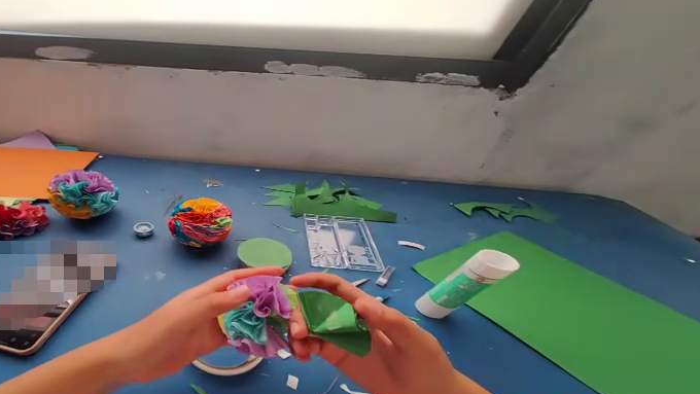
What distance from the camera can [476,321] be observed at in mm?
401

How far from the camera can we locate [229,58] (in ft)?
1.706

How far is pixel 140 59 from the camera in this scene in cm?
48.5

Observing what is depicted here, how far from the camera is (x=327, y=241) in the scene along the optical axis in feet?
1.484

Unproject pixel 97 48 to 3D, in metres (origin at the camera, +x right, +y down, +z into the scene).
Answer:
(-0.387, -0.322, 0.459)

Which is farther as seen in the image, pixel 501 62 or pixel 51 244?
pixel 501 62

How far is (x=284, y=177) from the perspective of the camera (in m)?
0.599

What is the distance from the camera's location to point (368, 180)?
680 millimetres

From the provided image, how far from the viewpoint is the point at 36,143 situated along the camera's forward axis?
49.1 cm

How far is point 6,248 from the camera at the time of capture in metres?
0.270

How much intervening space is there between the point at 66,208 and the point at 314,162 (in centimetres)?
43.3

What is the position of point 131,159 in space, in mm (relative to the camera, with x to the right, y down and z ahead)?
(-399, -107, 542)

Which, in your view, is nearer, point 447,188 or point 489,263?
point 489,263

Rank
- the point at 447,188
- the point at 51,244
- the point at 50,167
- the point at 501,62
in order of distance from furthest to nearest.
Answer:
1. the point at 447,188
2. the point at 501,62
3. the point at 50,167
4. the point at 51,244

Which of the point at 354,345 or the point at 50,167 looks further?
the point at 50,167

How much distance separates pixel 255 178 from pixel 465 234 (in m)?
0.336

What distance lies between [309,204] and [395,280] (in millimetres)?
182

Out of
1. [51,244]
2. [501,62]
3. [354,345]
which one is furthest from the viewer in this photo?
[501,62]

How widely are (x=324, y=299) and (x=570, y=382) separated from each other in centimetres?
30.0

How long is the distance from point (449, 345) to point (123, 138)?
0.637m

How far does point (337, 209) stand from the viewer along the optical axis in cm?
52.0

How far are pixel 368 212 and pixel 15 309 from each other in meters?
0.479

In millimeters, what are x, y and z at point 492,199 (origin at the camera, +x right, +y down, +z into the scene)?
(225, 12, 705)
